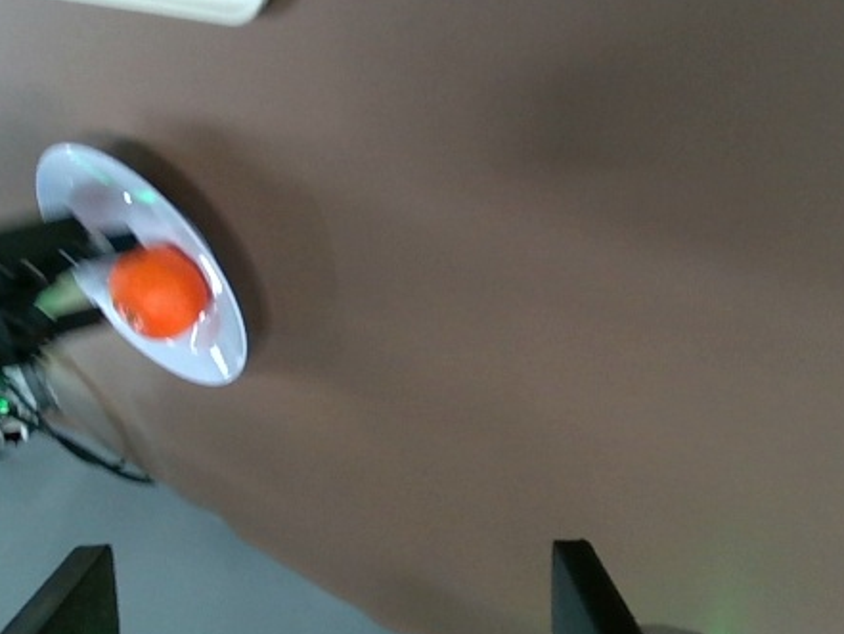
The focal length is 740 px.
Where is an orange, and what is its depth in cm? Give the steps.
Pixel: (157, 284)
Opposite edges: (138, 250), (179, 332)
Apparent span = sqrt((179 - 138)^2 + (332 - 250)^2) = 92 px
Physical span: about 6.8 cm
Depth = focal length * physical span / apparent span = 740 * 6.8 / 92 = 54.7 cm
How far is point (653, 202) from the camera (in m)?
0.316
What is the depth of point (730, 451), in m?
0.373
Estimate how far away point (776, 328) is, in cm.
31.7
